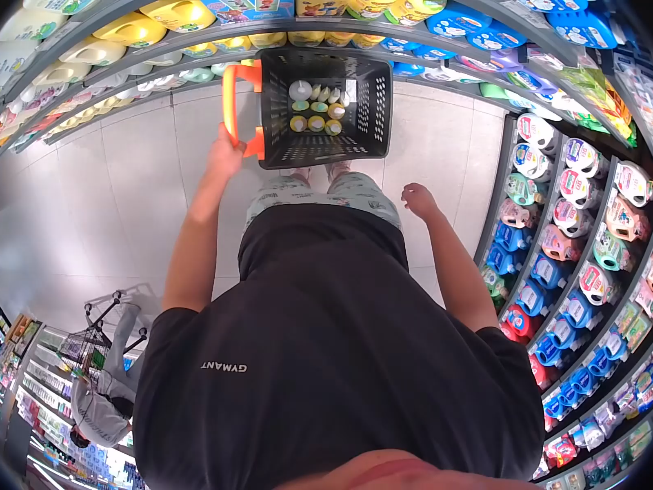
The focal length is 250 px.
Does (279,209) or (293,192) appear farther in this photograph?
(293,192)

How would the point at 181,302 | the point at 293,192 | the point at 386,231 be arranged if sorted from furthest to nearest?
the point at 293,192, the point at 386,231, the point at 181,302

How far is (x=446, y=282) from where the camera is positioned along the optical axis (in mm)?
462

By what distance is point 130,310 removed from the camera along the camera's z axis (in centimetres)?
168.0

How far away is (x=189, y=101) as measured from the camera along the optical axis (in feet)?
3.605

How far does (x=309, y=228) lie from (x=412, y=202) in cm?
28.9

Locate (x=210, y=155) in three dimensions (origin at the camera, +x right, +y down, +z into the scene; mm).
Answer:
(-226, -173, 430)

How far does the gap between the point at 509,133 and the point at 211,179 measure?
1.840 m

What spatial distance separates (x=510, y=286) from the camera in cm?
159.9

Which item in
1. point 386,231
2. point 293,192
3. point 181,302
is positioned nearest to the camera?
point 181,302

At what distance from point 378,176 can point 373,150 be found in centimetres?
54.6

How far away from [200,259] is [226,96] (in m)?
0.332

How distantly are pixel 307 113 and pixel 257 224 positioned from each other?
831 millimetres

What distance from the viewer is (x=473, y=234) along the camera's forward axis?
174.2cm

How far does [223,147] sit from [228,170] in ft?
0.171

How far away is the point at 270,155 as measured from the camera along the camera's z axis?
75.7 cm

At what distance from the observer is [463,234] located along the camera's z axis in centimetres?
171.9

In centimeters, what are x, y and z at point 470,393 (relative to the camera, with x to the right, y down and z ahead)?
(13.6, 13.9, 17.6)

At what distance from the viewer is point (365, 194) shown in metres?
0.671

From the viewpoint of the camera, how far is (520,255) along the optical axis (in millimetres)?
1489

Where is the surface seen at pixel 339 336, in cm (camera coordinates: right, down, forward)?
(1.3, 8.6, 22.6)

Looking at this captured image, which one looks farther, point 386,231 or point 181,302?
point 386,231
